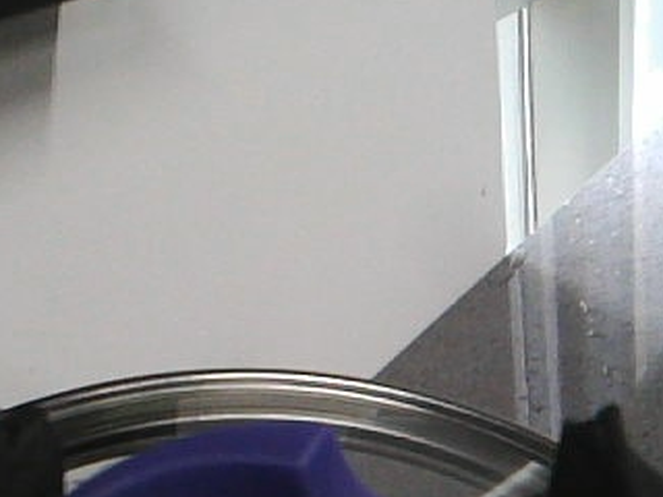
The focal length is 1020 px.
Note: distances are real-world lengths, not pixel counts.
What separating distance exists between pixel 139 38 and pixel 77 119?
4.8 cm

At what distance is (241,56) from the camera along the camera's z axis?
0.498 m

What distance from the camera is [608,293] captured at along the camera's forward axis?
72.6 centimetres

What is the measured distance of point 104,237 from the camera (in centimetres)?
44.5

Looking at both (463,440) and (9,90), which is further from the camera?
(9,90)

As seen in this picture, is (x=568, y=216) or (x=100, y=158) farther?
(x=568, y=216)

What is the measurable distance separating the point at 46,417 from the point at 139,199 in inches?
14.23

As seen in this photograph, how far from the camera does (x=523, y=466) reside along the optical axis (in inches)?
6.63

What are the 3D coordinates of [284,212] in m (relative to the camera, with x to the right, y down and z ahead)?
(-0.025, -0.020, 0.549)

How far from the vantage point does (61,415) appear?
15.3 cm

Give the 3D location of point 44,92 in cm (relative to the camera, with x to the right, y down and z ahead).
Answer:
(-11.5, -6.3, 40.5)

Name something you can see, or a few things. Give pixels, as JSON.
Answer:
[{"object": "glass lid", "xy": [210, 400]}]

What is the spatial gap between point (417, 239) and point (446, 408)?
504 mm

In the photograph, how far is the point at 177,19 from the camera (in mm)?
458

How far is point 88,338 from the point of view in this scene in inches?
17.62

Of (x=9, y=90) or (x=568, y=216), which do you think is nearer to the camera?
(x=9, y=90)

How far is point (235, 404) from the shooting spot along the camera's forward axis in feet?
0.554

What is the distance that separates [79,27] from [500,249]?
1.470ft
